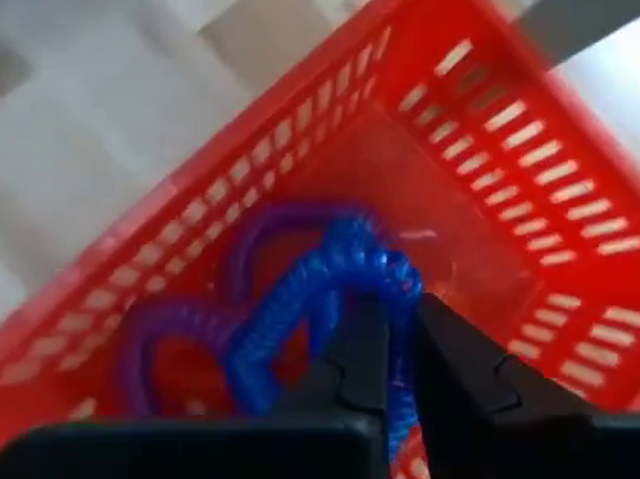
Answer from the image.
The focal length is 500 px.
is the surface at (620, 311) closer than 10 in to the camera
yes

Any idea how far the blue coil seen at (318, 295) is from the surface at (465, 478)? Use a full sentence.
Measured in 3D, the distance from the blue coil seen at (318, 295) to the surface at (465, 478) is 2.0 in.

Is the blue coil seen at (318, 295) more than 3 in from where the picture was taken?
yes

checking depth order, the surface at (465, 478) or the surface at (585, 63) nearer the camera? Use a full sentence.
Of the surface at (465, 478) and the surface at (585, 63), the camera is closer to the surface at (465, 478).

